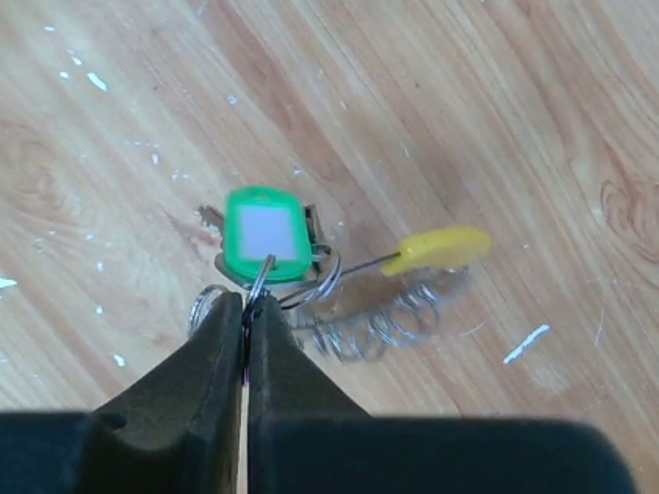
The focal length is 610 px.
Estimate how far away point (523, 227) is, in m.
0.26
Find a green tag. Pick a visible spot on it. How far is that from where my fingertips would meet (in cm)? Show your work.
Where the fingertips would meet: at (248, 311), depth ≈ 14.9 cm
Green tag: at (265, 218), depth ≈ 16.6 cm
Ahead = object depth - fingertip depth = 16.6 - 14.9 = 1.7 cm
Right of the fingertips ≈ 0.4 cm
Down from the fingertips ≈ -2.3 cm
Distance = sqrt(ahead^2 + right^2 + down^2) = sqrt(1.7^2 + 0.4^2 + (-2.3)^2) = 2.9 cm
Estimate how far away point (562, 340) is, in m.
0.28
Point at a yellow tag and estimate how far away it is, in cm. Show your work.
Position in the image: (453, 246)
Edges: (398, 253), (490, 243)
Span in pixels = sqrt((490 - 398)^2 + (253 - 243)^2) = 93 px
Actual span ≈ 4.0 cm
Distance from the camera = focal length * actual span / span in pixels = 610 * 4.0 / 93 = 26.2 cm
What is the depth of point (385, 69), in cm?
24.2
